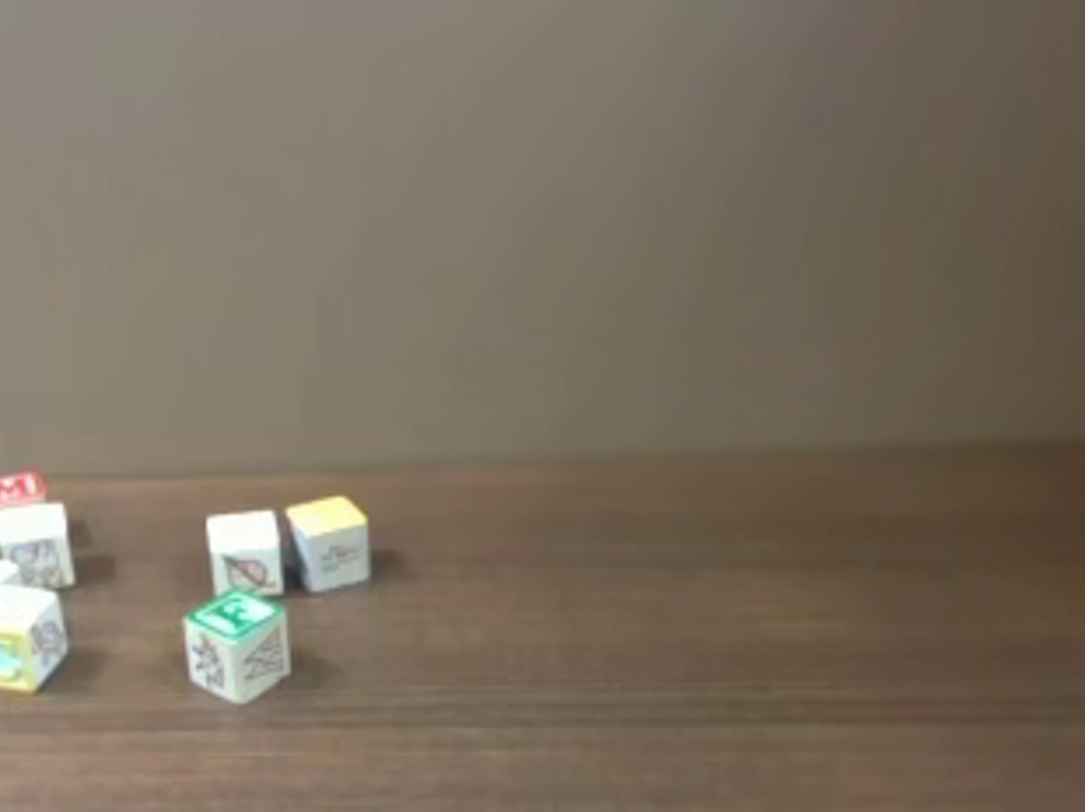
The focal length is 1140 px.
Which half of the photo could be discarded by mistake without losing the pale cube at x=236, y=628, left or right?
right

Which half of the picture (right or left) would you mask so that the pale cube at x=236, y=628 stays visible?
right

